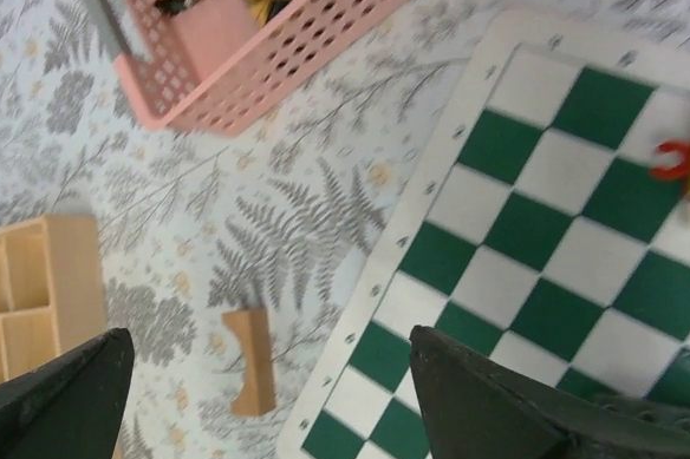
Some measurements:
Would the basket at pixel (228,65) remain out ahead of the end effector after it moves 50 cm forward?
No

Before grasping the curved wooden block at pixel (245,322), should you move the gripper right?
No

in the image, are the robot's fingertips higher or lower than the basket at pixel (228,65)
Lower

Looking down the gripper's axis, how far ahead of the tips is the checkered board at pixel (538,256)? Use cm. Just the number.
11.2

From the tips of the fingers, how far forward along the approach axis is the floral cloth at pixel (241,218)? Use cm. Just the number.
20.3

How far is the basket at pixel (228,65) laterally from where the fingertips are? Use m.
left by 0.025

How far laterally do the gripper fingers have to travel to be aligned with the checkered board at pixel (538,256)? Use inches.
right by 6.0

